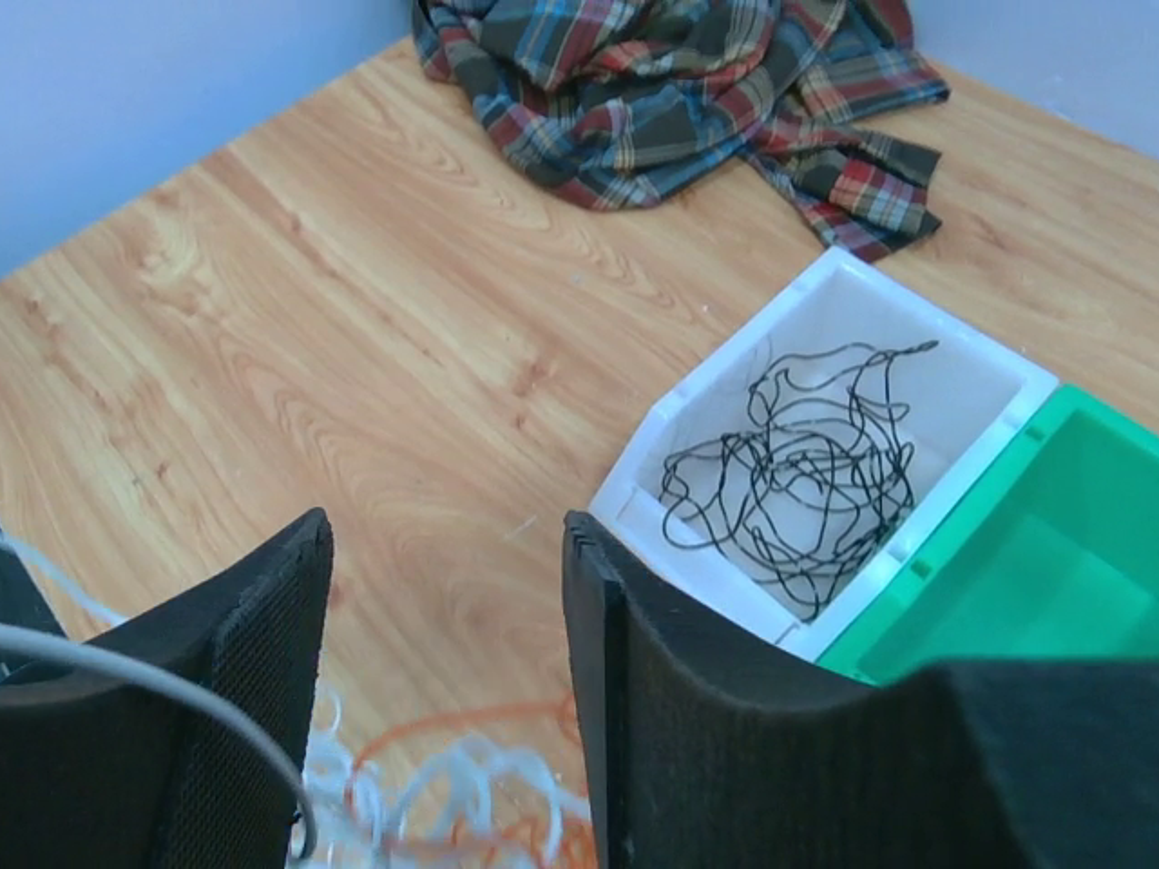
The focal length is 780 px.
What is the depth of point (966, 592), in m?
0.377
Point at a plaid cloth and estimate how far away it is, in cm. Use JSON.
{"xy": [629, 91], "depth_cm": 54.5}
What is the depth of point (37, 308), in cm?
52.0
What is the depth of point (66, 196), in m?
0.579
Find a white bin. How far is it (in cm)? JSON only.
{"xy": [969, 384], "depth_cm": 36.8}
